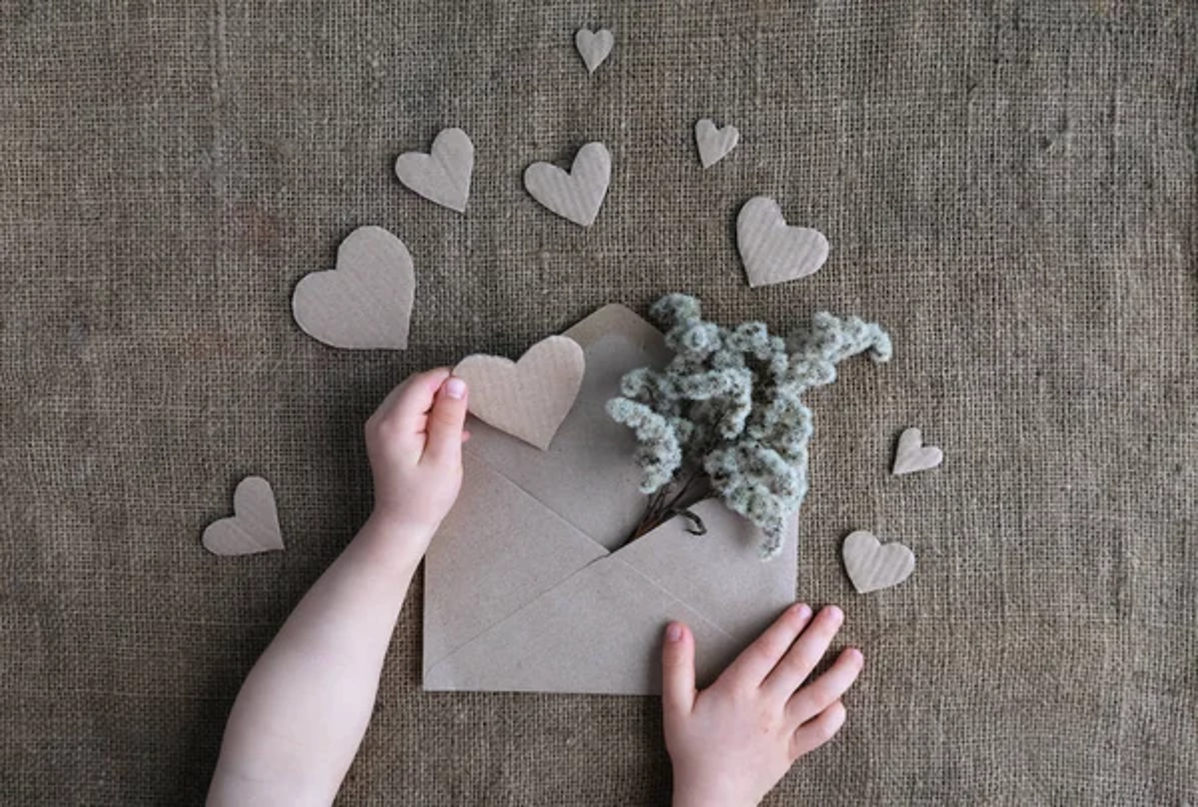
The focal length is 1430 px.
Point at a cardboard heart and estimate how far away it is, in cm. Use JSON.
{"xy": [526, 388], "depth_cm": 61.1}
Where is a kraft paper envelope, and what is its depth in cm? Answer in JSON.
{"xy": [572, 558], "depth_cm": 62.3}
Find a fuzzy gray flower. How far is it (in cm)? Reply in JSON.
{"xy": [733, 412], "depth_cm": 58.2}
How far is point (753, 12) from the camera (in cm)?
61.7
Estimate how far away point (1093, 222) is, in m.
0.617
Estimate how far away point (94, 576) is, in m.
0.637
